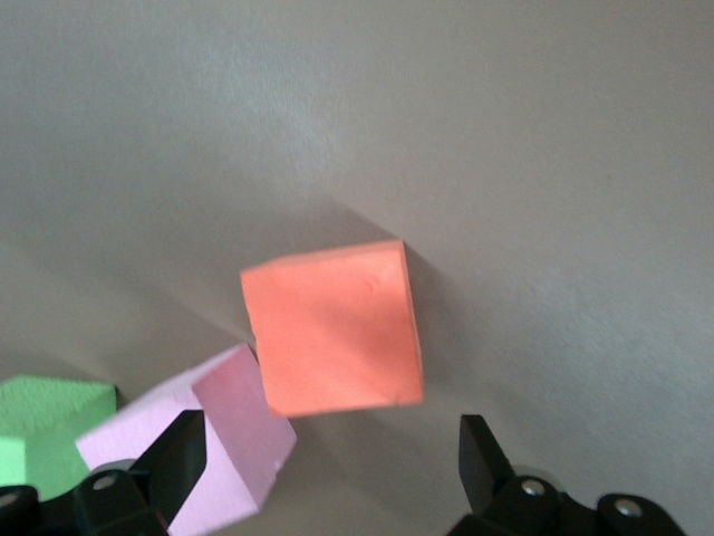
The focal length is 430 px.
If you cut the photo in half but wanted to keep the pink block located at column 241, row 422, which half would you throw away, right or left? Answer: Right
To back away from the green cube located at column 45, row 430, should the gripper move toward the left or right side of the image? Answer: Right
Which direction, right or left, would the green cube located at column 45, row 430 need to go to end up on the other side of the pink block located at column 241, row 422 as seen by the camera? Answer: Right
